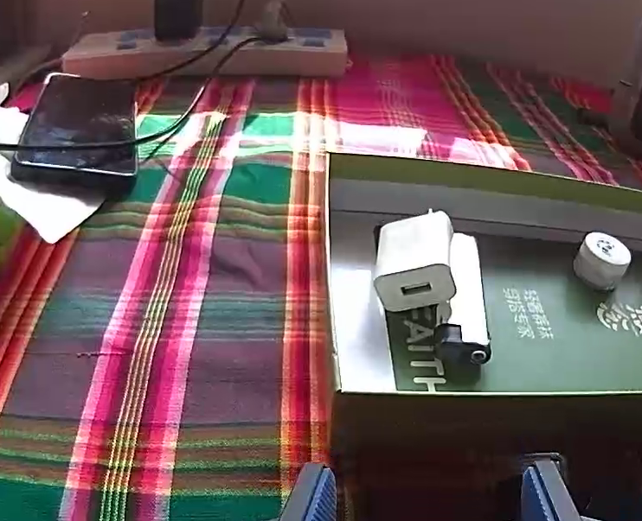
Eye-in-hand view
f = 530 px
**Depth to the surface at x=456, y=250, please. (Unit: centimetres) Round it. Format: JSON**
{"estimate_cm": 25}

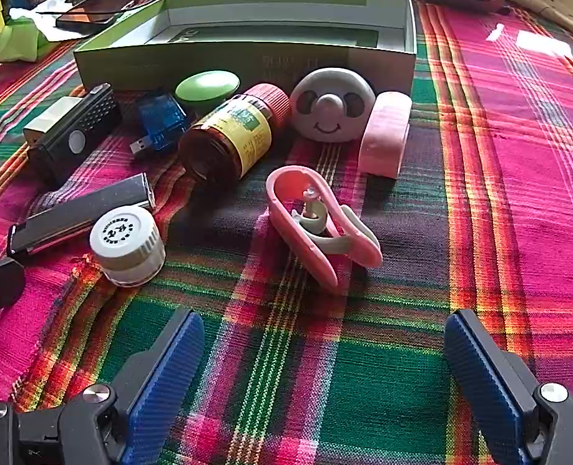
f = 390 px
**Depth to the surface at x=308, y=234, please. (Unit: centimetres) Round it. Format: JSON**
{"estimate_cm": 13}

